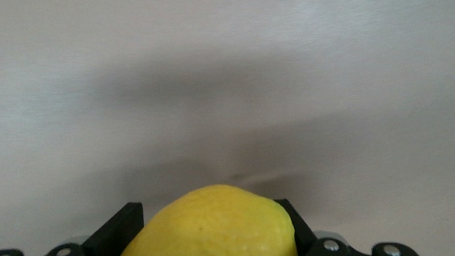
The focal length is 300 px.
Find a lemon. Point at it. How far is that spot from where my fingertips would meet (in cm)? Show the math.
Where the fingertips would meet: at (208, 206), depth ≈ 16.4 cm
Lemon: at (223, 233), depth ≈ 11.3 cm
Forward = object depth - fingertip depth = 11.3 - 16.4 = -5.1 cm
Right of the fingertips ≈ 0.9 cm
Down from the fingertips ≈ -0.8 cm
Straight-line distance = sqrt(forward^2 + right^2 + down^2) = sqrt((-5.1)^2 + 0.9^2 + (-0.8)^2) = 5.2 cm
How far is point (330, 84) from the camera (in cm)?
18.3
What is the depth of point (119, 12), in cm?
18.9
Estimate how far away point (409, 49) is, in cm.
17.6
